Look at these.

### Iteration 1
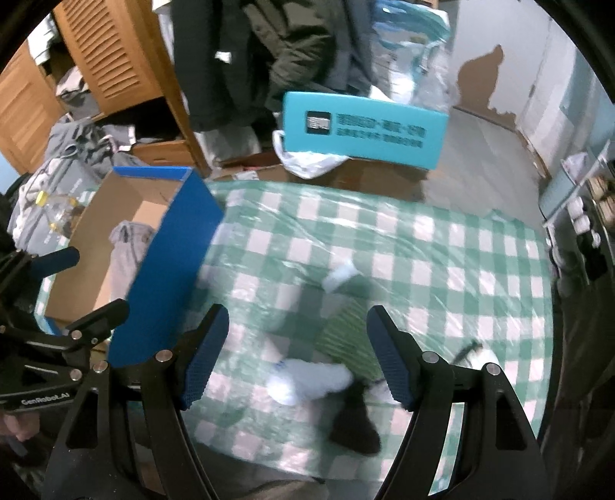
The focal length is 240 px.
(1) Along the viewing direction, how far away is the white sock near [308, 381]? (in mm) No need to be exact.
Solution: around 222 millimetres

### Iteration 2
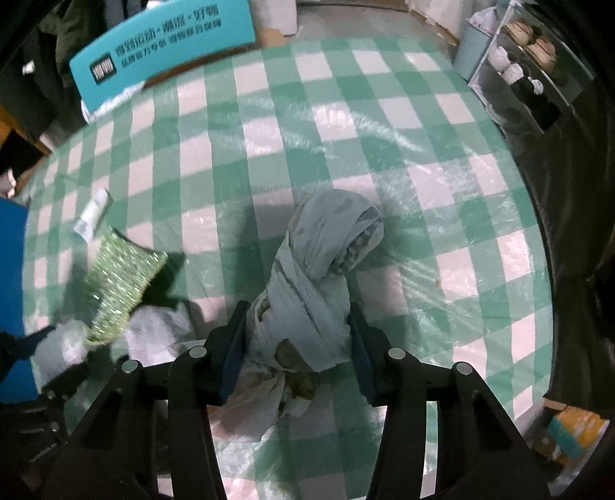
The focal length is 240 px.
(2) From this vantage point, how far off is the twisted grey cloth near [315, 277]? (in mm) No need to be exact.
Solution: around 103 millimetres
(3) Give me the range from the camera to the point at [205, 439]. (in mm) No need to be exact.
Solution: around 42 millimetres
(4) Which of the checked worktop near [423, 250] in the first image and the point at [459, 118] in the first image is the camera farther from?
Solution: the point at [459, 118] in the first image
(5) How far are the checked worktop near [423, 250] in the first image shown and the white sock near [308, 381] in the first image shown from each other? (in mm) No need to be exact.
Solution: around 239 millimetres
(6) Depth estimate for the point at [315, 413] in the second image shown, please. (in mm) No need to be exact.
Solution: around 125 millimetres
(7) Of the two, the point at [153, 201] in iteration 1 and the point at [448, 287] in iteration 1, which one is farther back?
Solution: the point at [153, 201] in iteration 1
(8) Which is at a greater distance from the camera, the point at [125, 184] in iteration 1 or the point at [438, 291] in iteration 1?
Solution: the point at [125, 184] in iteration 1
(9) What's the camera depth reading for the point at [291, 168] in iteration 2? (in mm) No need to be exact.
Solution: around 169 millimetres
